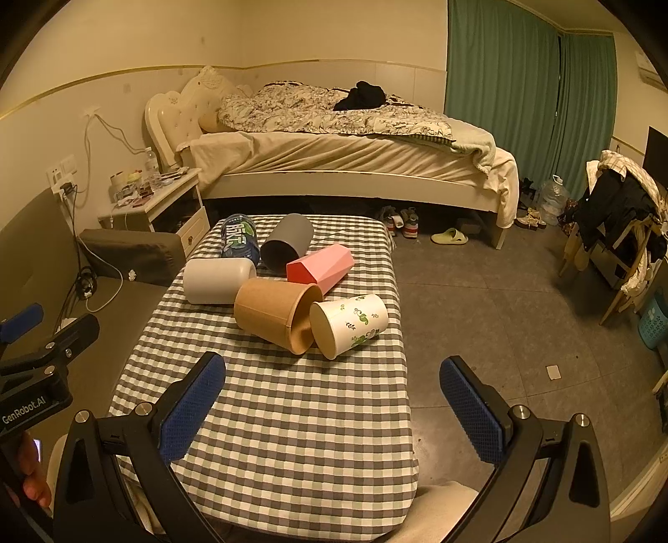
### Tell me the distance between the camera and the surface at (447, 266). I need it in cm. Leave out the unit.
126.2

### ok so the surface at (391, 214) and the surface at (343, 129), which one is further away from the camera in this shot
surface at (391, 214)

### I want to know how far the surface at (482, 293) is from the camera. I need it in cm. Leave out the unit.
110.6

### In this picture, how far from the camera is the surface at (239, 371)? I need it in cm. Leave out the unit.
29.5

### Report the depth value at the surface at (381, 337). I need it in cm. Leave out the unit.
33.7

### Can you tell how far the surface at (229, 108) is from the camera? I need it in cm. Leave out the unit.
127.1

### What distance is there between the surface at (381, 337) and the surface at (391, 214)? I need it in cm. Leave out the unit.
123.4

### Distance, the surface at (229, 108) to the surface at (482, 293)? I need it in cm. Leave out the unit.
180.6

